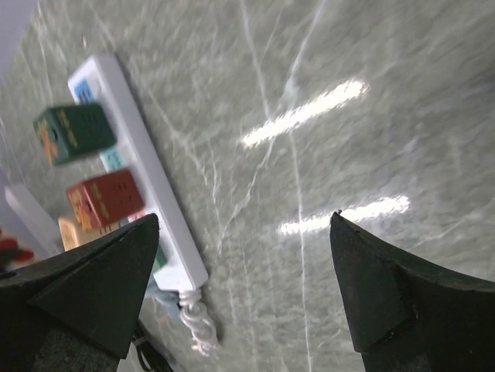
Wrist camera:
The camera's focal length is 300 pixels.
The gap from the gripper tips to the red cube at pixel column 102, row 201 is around 9.5 inches.
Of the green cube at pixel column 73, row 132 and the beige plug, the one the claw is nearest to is the green cube.
